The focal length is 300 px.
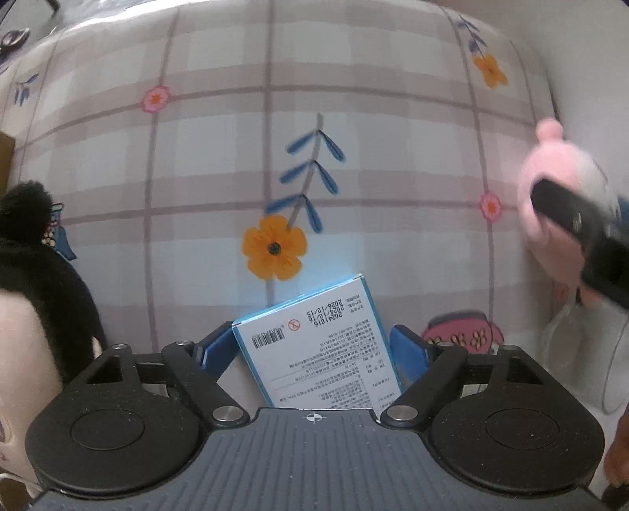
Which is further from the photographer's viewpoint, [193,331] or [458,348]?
[193,331]

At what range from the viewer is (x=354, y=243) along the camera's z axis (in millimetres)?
154

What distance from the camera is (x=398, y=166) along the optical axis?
0.514 feet

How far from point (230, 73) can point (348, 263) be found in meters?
0.132

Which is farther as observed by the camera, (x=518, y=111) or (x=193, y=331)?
(x=518, y=111)

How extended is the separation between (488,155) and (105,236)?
0.243 m

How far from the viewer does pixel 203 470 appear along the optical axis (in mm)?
42

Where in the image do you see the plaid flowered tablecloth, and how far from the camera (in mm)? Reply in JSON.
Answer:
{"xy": [197, 177], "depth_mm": 145}

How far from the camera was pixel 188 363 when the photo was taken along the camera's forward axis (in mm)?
79

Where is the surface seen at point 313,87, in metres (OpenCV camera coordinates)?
(-0.001, -0.100, 0.150)

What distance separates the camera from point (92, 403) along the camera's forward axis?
0.051 m

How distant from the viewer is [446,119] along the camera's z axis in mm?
159

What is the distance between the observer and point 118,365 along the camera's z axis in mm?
76

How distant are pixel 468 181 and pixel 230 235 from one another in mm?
144

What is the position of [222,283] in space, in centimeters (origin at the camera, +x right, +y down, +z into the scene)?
(-4.8, 1.3, 14.7)

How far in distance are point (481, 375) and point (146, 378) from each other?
10.3 centimetres

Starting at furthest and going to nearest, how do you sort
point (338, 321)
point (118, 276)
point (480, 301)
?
point (480, 301)
point (118, 276)
point (338, 321)

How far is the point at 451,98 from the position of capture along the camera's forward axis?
159 millimetres
